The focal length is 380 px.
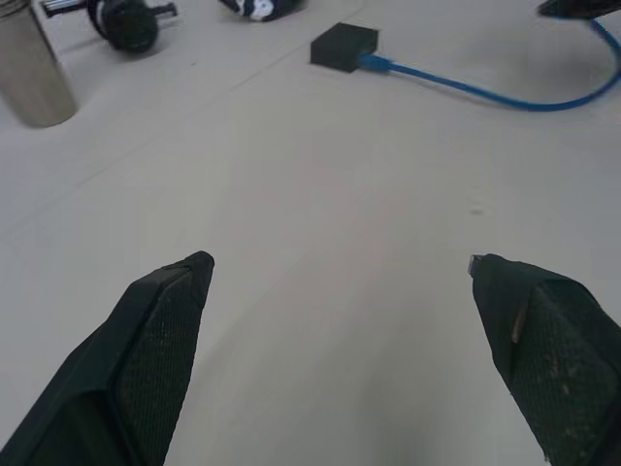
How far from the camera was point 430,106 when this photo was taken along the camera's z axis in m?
0.297

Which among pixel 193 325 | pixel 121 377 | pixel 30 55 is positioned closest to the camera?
pixel 121 377

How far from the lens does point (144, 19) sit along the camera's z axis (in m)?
0.359

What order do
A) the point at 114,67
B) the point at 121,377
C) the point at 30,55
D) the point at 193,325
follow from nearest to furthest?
the point at 121,377 → the point at 193,325 → the point at 30,55 → the point at 114,67

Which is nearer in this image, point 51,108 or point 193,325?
point 193,325

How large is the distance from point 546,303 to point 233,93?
31.3 centimetres

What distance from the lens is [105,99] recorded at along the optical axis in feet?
1.103

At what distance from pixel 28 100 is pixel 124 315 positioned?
0.317m

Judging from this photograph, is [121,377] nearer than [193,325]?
Yes

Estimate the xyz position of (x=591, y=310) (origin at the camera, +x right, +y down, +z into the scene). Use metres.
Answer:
(0.050, 0.013, 0.066)

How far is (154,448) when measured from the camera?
2.64 inches

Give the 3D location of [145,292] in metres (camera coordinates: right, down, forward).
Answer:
(-0.032, 0.011, 0.073)

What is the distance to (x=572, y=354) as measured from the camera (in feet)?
0.203

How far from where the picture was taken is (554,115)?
27.8cm

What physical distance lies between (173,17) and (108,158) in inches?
10.25

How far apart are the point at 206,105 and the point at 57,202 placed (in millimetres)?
137

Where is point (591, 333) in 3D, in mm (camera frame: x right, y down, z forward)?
(46, 16, 61)

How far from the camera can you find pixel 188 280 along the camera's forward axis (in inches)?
3.41

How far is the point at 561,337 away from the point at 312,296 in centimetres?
12.1

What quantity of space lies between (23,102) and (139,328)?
32.5cm

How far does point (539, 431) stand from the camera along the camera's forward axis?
0.233 ft

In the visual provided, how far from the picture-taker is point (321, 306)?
171 mm
